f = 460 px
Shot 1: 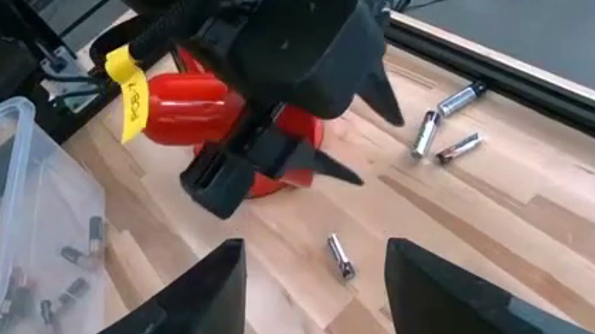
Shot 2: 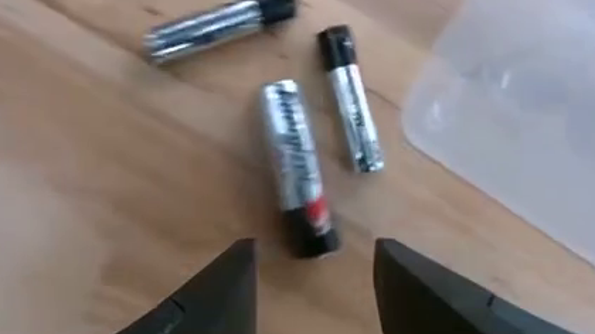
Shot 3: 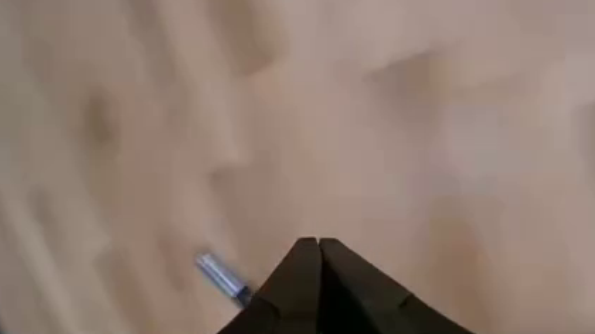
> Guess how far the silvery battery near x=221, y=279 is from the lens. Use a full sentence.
The range from the camera to the silvery battery near x=221, y=279 is 13.2 in.
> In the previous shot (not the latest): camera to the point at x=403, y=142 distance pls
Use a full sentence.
The photo places the point at x=403, y=142 at a depth of 5.8 in.
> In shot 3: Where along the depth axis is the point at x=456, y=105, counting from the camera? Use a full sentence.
The photo places the point at x=456, y=105 at a depth of 9.5 in.
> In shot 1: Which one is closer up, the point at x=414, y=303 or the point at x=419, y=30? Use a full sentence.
Looking at the point at x=414, y=303 and the point at x=419, y=30, what sits nearer the lens is the point at x=414, y=303.
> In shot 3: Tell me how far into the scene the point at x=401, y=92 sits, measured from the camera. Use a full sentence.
Measured from the camera, the point at x=401, y=92 is 9.8 in away.
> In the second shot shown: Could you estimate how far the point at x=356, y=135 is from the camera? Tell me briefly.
The camera depth at the point at x=356, y=135 is 5.6 in.
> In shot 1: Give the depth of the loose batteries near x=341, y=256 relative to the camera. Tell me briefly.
The depth of the loose batteries near x=341, y=256 is 16.0 in.
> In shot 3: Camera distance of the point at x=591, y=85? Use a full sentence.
The estimated depth of the point at x=591, y=85 from the camera is 8.5 in.
